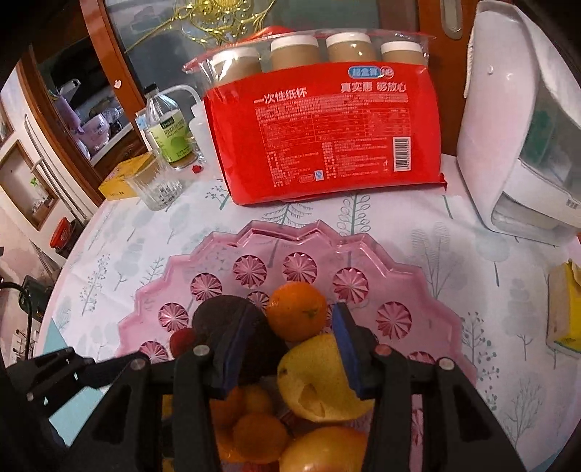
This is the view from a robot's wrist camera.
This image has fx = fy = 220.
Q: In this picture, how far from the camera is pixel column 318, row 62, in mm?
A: The camera is 173 mm from pixel column 318, row 62.
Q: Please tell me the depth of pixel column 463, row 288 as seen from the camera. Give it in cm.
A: Pixel column 463, row 288 sits about 17.9 cm away.
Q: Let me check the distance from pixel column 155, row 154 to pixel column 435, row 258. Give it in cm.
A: Just about 55.1 cm.
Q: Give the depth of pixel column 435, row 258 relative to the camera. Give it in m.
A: Roughly 0.205 m.
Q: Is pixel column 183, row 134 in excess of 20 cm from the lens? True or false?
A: true
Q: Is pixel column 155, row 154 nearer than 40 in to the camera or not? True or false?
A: true
